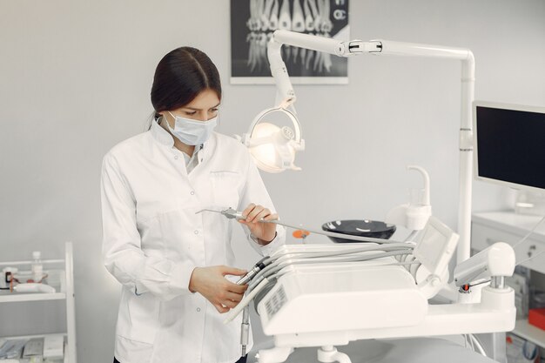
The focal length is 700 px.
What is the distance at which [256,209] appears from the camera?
150cm

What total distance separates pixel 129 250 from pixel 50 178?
115 cm

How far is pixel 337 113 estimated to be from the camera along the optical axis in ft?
9.32

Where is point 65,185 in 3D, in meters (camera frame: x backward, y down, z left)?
(-2.55, 0.02, 0.75)

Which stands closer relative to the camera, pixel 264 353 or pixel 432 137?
pixel 264 353

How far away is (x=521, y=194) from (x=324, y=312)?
2295 mm

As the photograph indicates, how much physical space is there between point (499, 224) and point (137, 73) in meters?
1.59

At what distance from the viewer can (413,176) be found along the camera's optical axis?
9.80 ft

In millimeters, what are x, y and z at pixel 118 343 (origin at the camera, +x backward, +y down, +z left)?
(-1617, 373, 354)

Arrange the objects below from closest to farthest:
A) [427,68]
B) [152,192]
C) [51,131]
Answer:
[152,192] < [51,131] < [427,68]

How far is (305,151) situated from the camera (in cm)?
282

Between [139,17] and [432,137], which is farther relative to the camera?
[432,137]

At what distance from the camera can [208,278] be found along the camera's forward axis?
1.40m

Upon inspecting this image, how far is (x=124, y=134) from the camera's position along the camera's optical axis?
2.58 metres

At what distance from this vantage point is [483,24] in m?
3.02

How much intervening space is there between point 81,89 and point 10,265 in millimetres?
681

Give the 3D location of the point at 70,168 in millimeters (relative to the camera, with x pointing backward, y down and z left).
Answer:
(-2547, -47, 732)

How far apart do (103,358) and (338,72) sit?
4.73 ft

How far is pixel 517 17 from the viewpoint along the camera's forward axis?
3.08 m

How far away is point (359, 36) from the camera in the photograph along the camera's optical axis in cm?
282

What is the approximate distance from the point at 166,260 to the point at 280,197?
51.8 inches

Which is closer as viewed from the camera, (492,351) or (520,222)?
(492,351)

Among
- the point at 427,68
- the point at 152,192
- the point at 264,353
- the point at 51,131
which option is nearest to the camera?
the point at 264,353
